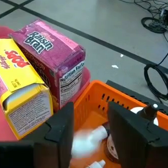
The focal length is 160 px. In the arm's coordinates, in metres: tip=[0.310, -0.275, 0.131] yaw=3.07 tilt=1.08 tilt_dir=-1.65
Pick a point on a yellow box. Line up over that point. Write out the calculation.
Yellow box: at (15, 84)
Spot straight below the gripper: (82, 161)
Offset right in the image ~ -0.052 m
Offset up in the image ~ 0.017 m
Image right, in the arm's axes = (cos(yaw), sin(yaw)) = (cos(3.07), sin(3.07)) = (-0.997, 0.072)
Image up, in the arm's axes = (-sin(yaw), cos(yaw)) = (-0.072, -0.997)
Move = offset right * image right + offset up * image up = -0.052 * (-0.997, 0.072) + 0.017 * (-0.072, -0.997) = (0.051, -0.021) m
New position = tip + move = (0.310, -0.275) + (0.051, -0.021) = (0.361, -0.296) m
Distance to move = sqrt(0.051**2 + (-0.021)**2) = 0.055 m
Lined up before the move (within 0.02 m)? 0.055 >= 0.02, so no
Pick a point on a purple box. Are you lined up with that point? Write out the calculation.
Purple box: at (56, 56)
Spot straight below the gripper: (82, 161)
Offset right in the image ~ -0.027 m
Offset up in the image ~ 0.054 m
Image right, in the arm's axes = (cos(yaw), sin(yaw)) = (cos(3.07), sin(3.07)) = (-0.997, 0.072)
Image up, in the arm's axes = (-sin(yaw), cos(yaw)) = (-0.072, -0.997)
Move = offset right * image right + offset up * image up = -0.027 * (-0.997, 0.072) + 0.054 * (-0.072, -0.997) = (0.023, -0.056) m
New position = tip + move = (0.310, -0.275) + (0.023, -0.056) = (0.333, -0.331) m
Distance to move = sqrt(0.023**2 + (-0.056)**2) = 0.061 m
Lined up (within 0.02 m)? 0.061 >= 0.02, so no
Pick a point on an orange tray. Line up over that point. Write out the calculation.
Orange tray: at (101, 96)
Spot straight below the gripper: (82, 161)
Offset right in the image ~ 0.027 m
Offset up in the image ~ 0.073 m
Image right, in the arm's axes = (cos(yaw), sin(yaw)) = (cos(3.07), sin(3.07)) = (-0.997, 0.072)
Image up, in the arm's axes = (-sin(yaw), cos(yaw)) = (-0.072, -0.997)
Move = offset right * image right + offset up * image up = 0.027 * (-0.997, 0.072) + 0.073 * (-0.072, -0.997) = (-0.032, -0.071) m
New position = tip + move = (0.310, -0.275) + (-0.032, -0.071) = (0.278, -0.346) m
Distance to move = sqrt((-0.032)**2 + (-0.071)**2) = 0.078 m
Lined up before the move (within 0.02 m)? 0.078 >= 0.02, so no
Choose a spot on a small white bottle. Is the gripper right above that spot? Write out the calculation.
Small white bottle: at (85, 139)
Spot straight below the gripper: (82, 161)
Offset right in the image ~ 0.006 m
Offset up in the image ~ 0.026 m
Image right, in the arm's axes = (cos(yaw), sin(yaw)) = (cos(3.07), sin(3.07)) = (-0.997, 0.072)
Image up, in the arm's axes = (-sin(yaw), cos(yaw)) = (-0.072, -0.997)
Move = offset right * image right + offset up * image up = 0.006 * (-0.997, 0.072) + 0.026 * (-0.072, -0.997) = (-0.008, -0.025) m
New position = tip + move = (0.310, -0.275) + (-0.008, -0.025) = (0.302, -0.300) m
Distance to move = sqrt((-0.008)**2 + (-0.025)**2) = 0.026 m
Lined up (within 0.02 m)? 0.026 >= 0.02, so no
